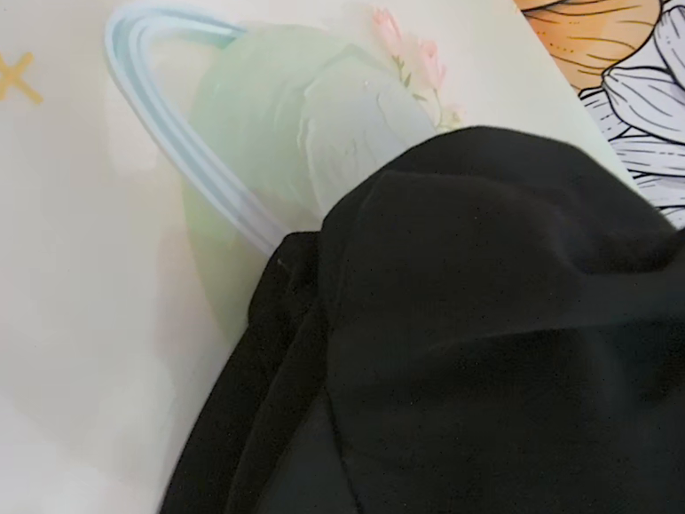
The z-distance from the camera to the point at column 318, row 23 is 12.8 in.
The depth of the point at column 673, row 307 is 6.6 in.
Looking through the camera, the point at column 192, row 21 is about 10.3 in away.
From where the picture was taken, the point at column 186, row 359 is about 8.5 in away.
